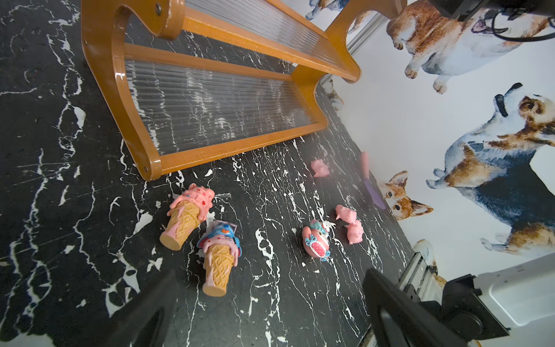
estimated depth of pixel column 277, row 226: 313 mm
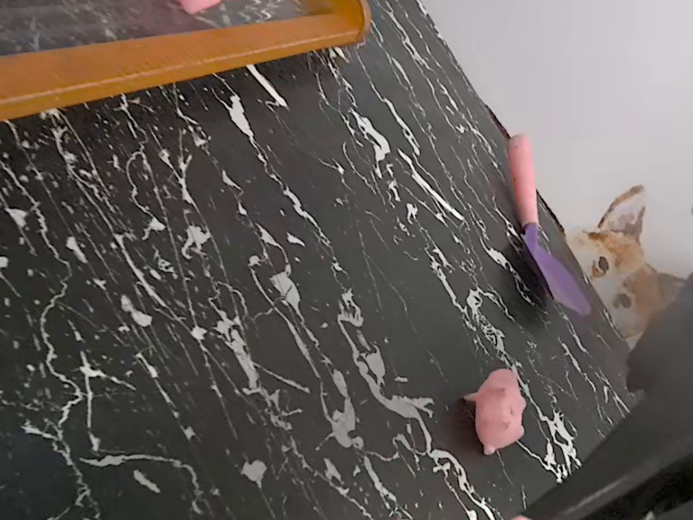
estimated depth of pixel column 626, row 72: 643 mm
